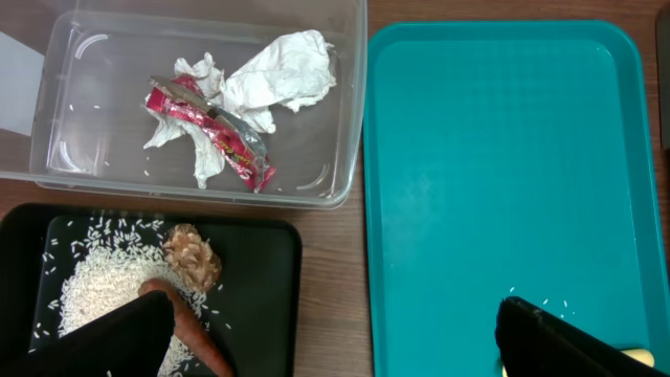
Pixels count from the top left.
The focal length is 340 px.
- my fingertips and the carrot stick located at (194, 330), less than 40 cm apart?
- Yes.
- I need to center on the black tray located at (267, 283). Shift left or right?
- The answer is left.
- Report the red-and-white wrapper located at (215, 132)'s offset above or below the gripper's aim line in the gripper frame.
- Move 2.2 cm down.
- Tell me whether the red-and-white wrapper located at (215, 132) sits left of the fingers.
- Yes.
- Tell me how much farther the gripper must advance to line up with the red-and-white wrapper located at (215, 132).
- That'd be 24.4 cm.
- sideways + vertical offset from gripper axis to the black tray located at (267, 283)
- You'd move 6.9 cm left and 16.3 cm down.
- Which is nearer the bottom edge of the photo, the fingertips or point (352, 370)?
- Point (352, 370) is closer to the bottom edge than the fingertips.
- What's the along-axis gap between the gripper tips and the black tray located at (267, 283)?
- 19.4 cm forward.
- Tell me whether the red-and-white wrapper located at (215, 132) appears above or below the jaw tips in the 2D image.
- The red-and-white wrapper located at (215, 132) appears above the jaw tips in the 2D image.
